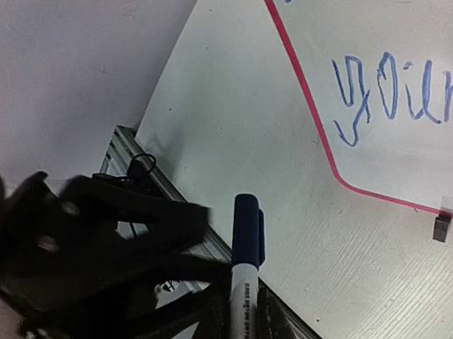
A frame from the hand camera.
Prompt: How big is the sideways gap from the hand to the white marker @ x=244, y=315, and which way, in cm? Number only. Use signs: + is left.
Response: +0.1

